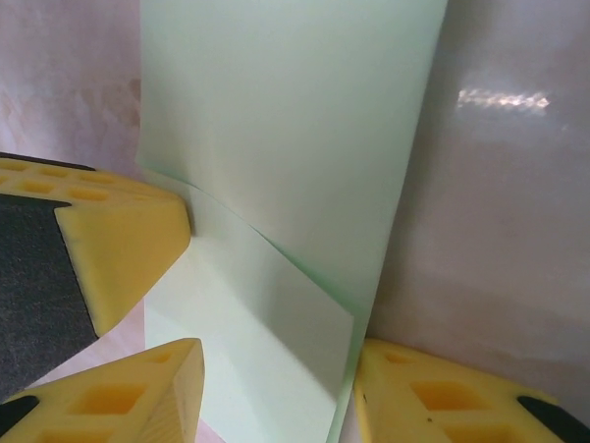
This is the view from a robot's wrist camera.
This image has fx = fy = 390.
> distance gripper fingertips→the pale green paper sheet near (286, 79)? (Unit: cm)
6.5 centimeters.
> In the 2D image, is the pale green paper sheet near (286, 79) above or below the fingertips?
Above.
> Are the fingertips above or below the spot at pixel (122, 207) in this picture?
Below.
